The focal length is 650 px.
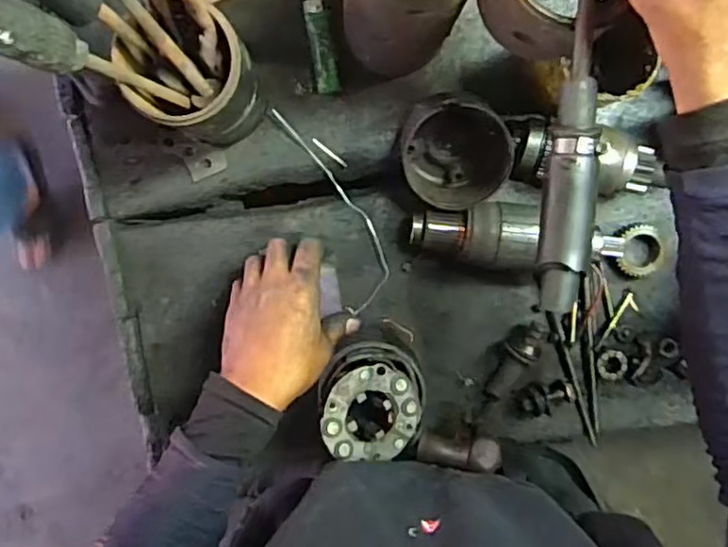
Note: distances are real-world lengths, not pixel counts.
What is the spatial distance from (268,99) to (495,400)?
0.353m

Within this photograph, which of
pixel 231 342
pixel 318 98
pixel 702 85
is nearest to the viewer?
pixel 702 85

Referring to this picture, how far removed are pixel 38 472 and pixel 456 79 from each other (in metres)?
1.439

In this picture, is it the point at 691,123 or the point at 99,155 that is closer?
the point at 691,123

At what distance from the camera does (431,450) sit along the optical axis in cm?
51.7

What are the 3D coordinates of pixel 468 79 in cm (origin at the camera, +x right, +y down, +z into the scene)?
(9.4, -17.5, 58.4)

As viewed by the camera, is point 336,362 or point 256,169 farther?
point 256,169

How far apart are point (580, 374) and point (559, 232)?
0.994 ft

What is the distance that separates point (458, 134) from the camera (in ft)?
1.888

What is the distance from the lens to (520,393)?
618 mm

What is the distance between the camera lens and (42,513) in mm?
1550

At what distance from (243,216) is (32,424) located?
1.196 metres

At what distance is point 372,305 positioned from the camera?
2.010 feet

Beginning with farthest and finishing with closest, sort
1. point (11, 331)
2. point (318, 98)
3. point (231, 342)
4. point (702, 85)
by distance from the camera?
point (11, 331), point (318, 98), point (231, 342), point (702, 85)

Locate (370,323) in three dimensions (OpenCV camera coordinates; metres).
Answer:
(0.006, 0.047, 0.614)

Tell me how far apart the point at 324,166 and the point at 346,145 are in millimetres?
27

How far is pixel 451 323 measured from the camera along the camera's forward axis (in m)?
0.611

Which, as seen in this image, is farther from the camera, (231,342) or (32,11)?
(231,342)

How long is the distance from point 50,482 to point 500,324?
1352mm

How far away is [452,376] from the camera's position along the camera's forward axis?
0.616 m

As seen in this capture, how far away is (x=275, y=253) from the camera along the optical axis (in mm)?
529

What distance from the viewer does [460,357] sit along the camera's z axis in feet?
2.042

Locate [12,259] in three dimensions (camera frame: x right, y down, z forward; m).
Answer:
(-0.753, -0.029, 1.384)
